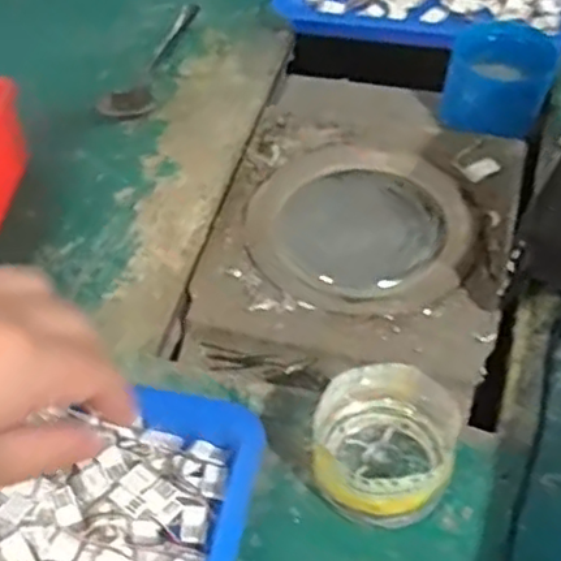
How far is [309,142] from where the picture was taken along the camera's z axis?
52.5cm

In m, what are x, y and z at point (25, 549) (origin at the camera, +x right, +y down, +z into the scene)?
(-0.114, 0.120, 0.326)

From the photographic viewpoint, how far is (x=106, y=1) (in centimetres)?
64.4

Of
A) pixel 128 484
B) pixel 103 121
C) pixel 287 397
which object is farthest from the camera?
pixel 103 121

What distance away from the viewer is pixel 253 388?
416 millimetres

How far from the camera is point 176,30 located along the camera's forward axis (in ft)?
2.023

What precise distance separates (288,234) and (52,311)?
0.224 m

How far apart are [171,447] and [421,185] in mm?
235

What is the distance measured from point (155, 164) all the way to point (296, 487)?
250 mm

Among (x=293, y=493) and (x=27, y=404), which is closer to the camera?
(x=27, y=404)

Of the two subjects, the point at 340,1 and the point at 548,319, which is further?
the point at 340,1

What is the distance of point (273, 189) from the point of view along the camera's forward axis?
0.507 metres

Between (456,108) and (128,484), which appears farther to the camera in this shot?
(456,108)

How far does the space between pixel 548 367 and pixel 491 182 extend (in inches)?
5.48

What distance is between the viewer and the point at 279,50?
23.33 inches

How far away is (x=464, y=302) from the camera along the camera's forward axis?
1.491ft

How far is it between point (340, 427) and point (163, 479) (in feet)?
0.301

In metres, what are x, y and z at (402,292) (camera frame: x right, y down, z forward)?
(0.069, 0.008, 0.457)

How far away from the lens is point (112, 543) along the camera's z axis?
0.344m

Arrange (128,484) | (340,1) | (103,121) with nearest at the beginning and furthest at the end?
(128,484) → (103,121) → (340,1)

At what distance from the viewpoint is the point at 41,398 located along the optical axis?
0.838 ft

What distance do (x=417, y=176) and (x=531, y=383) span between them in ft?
0.527

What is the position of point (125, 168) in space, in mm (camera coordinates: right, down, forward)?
(-105, -75, 527)
